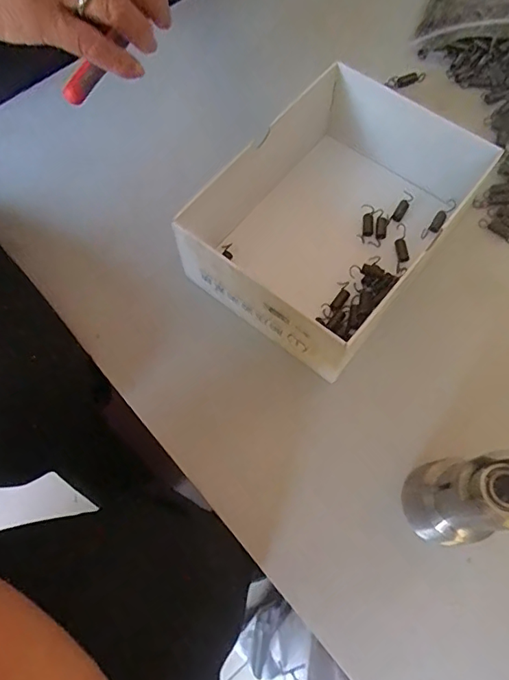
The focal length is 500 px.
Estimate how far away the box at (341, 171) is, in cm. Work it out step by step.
Opposite edges: (412, 100), (243, 319)
True size ≈ 19.0 cm
Size in the image = sqrt((412 - 243)^2 + (319 - 100)^2) = 277 px
Distance from the camera = focal length * true size / size in the image = 500 * 19.0 / 277 = 34.3 cm
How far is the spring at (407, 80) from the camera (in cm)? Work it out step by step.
Opposite edges: (386, 85), (425, 75)
True size ≈ 3.5 cm
Size in the image = sqrt((425 - 386)^2 + (85 - 75)^2) = 40 px
Distance from the camera = focal length * true size / size in the image = 500 * 3.5 / 40 = 43.8 cm
